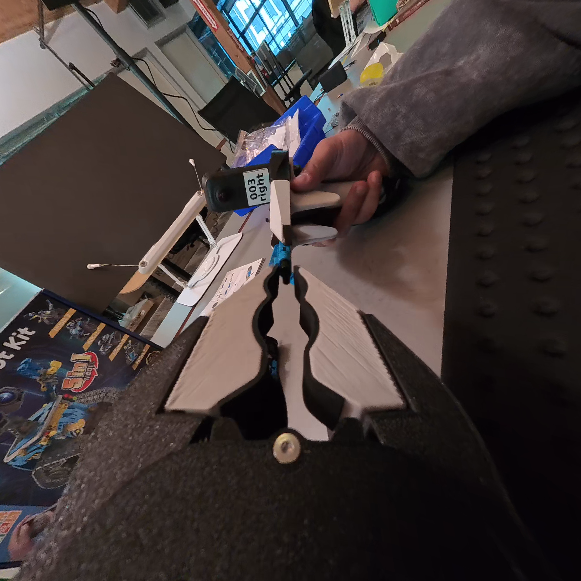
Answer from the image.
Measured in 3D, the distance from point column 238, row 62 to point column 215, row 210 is 191 inches.
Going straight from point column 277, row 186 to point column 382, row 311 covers 5 inches.
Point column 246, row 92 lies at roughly 65 inches from the camera.
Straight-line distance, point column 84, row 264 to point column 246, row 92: 69 inches.
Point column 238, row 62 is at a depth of 146 inches.
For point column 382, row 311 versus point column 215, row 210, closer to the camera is point column 382, row 311.
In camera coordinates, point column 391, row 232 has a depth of 10 inches.
